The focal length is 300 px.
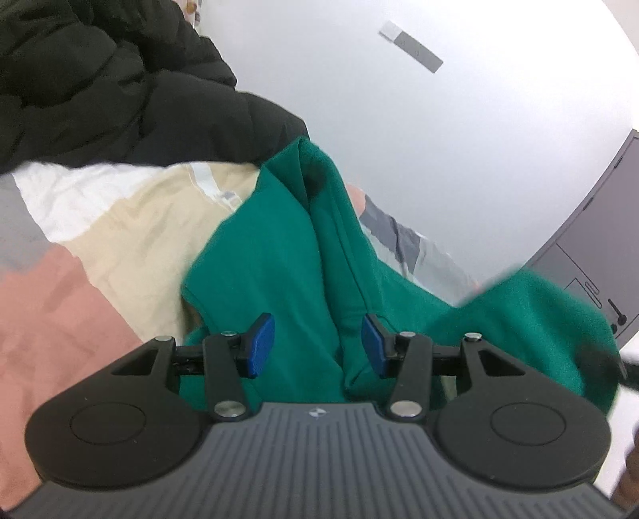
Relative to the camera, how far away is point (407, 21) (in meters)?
1.066

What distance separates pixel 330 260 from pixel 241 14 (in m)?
1.522

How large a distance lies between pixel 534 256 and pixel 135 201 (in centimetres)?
200.6

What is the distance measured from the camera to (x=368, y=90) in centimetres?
127.7

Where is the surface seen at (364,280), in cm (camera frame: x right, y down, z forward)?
(4.2, 2.5, 28.5)

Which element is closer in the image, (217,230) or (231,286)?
(231,286)

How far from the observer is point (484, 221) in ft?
4.944

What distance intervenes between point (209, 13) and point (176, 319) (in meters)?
1.654

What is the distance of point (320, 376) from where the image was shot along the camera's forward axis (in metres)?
0.215

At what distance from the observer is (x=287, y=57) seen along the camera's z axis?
1.226m

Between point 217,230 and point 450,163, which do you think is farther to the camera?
point 450,163

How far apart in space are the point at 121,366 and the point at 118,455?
0.041 meters

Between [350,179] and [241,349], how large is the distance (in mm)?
1479

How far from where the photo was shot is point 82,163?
0.238m

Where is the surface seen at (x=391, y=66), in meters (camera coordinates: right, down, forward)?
(0.344, -0.901, 1.199)

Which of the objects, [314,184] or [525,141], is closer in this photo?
[314,184]

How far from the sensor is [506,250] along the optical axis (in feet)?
5.141

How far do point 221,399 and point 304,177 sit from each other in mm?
300

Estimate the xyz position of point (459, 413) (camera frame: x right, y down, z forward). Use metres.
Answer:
(0.031, 0.036, 0.055)

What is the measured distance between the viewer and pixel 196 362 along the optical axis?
9.4cm

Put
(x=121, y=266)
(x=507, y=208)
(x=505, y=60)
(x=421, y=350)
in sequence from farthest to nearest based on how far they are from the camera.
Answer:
(x=507, y=208) > (x=505, y=60) > (x=121, y=266) > (x=421, y=350)

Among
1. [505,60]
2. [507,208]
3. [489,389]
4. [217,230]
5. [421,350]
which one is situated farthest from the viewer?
[507,208]

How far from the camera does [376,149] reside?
4.652 feet
